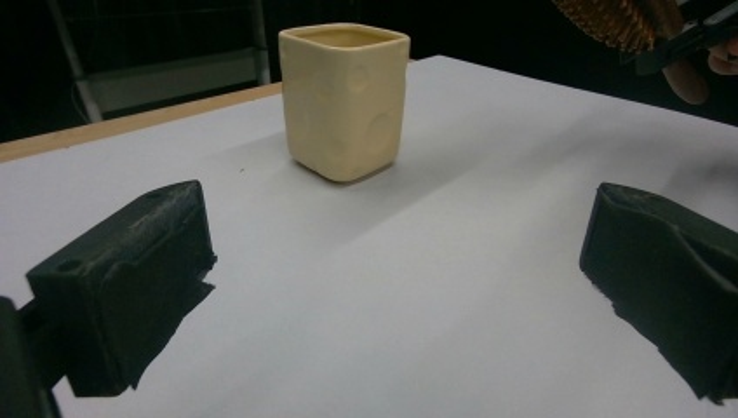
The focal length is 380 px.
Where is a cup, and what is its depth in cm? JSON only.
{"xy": [345, 100], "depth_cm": 27.0}
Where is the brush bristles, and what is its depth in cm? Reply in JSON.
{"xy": [610, 21], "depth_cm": 25.1}
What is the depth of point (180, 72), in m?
1.608
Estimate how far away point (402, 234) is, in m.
0.271
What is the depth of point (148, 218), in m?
0.071
